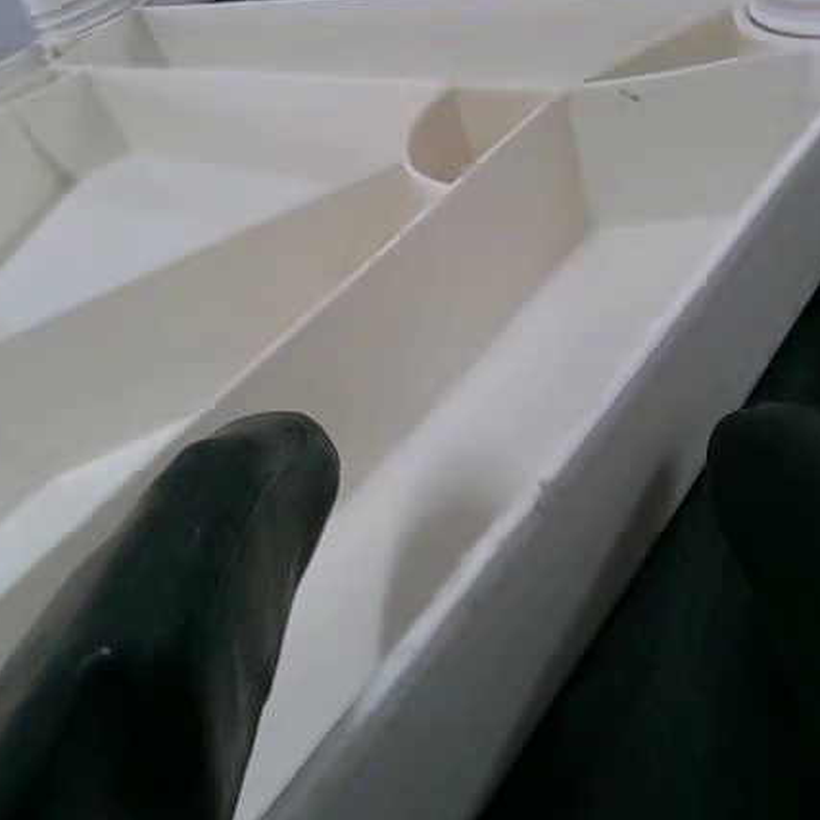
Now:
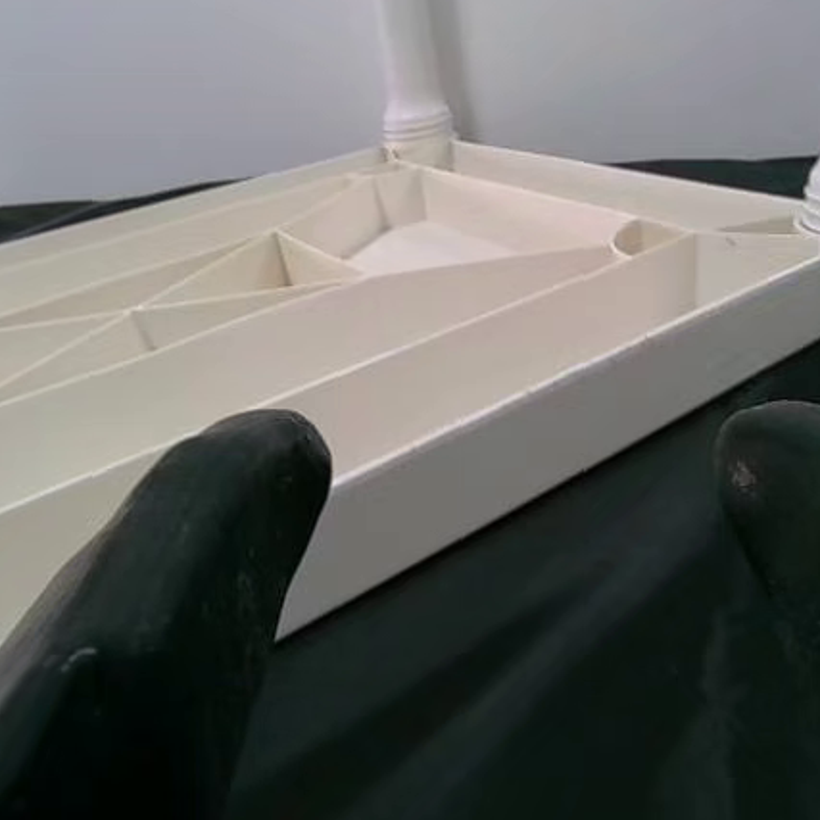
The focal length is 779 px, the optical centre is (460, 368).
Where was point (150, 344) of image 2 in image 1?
out of view
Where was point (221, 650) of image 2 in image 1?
on the gripper
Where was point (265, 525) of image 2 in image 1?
on the gripper
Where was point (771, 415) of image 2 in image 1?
on the gripper
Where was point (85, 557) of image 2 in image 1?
on the gripper
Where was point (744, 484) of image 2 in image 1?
on the gripper
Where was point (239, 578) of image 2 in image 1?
on the gripper
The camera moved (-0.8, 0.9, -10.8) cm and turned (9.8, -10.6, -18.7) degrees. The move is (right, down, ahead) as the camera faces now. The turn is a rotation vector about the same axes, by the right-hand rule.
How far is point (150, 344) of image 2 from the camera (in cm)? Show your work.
Match in image 1: out of view, so can't triangulate
Depth ≈ 27.9 cm
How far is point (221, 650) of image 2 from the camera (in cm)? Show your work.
Match in image 1: it moves with the camera, so can't triangulate
Depth ≈ 6.7 cm
